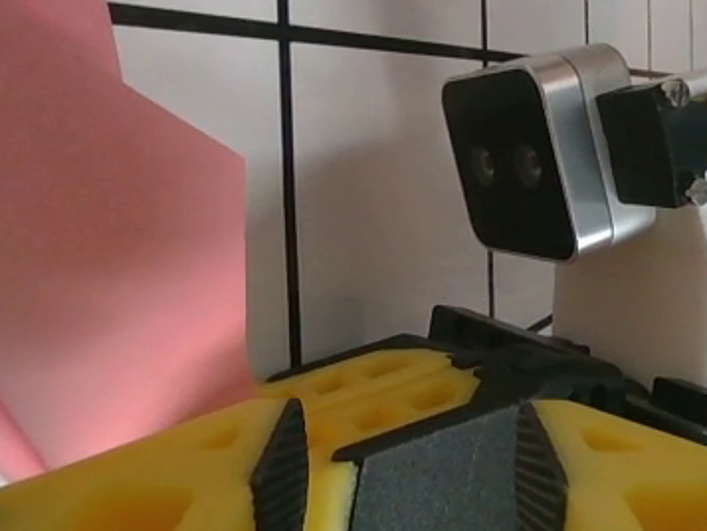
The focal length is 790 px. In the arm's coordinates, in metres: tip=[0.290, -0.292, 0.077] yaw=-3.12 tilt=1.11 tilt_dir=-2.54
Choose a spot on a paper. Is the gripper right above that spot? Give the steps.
Paper: at (22, 234)
Going straight down, the gripper lands at: (63, 368)
Offset right in the image ~ -0.009 m
Offset up in the image ~ 0.022 m
Image right, in the arm's axes = (cos(yaw), sin(yaw)) = (cos(-3.12), sin(-3.12)) = (-1.000, -0.022)
Image up, in the arm's axes = (-sin(yaw), cos(yaw)) = (0.022, -1.000)
Move = offset right * image right + offset up * image up = -0.009 * (-1.000, -0.022) + 0.022 * (0.022, -1.000) = (0.009, -0.022) m
Goal = tip + move = (0.290, -0.292) + (0.009, -0.022) = (0.299, -0.314) m
Distance to move = sqrt(0.009**2 + (-0.022)**2) = 0.024 m
Lined up (within 0.02 m)? 0.024 >= 0.02, so no
